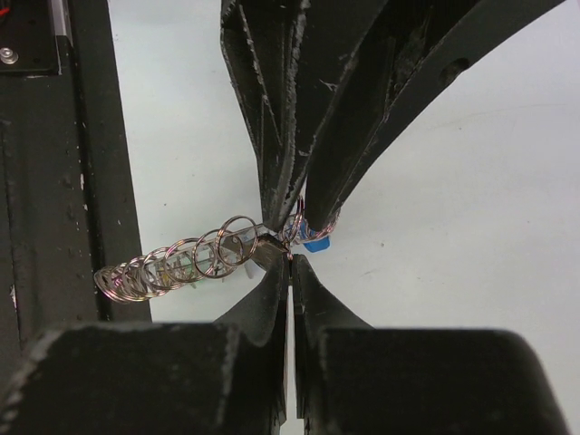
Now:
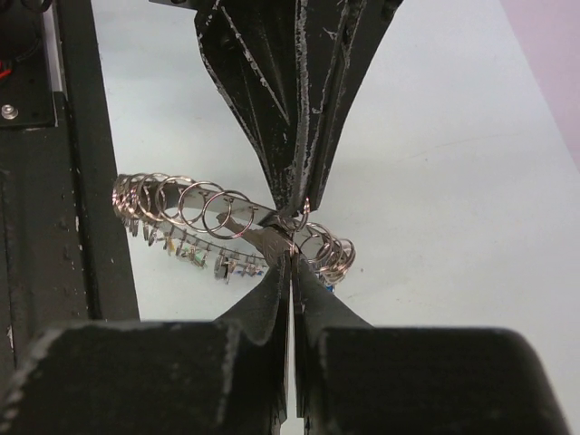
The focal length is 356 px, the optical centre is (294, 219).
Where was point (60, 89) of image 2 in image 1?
[63, 32]
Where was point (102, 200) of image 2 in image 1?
[109, 158]
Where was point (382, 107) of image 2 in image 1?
hidden
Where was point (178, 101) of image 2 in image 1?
[192, 53]
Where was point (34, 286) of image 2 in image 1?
[38, 246]
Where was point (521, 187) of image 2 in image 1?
[561, 163]
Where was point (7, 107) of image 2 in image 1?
[6, 50]
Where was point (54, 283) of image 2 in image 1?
[58, 243]
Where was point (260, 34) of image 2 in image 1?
moved
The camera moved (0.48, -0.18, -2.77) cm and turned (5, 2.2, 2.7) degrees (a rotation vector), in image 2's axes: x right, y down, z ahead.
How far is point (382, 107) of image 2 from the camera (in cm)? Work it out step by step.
In image 1: hidden, so can't triangulate
Depth by eye ≈ 51.1 cm
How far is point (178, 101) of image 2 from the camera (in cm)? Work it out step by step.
In image 1: (192, 53)
Lens distortion: small
Corrected for the turn = (192, 53) rotated by (-5, -2.2, -2.7) degrees = (174, 93)
Disparity in y = 93 - 101 = -8 px, too small to triangulate
Depth by eye ≈ 42.2 cm
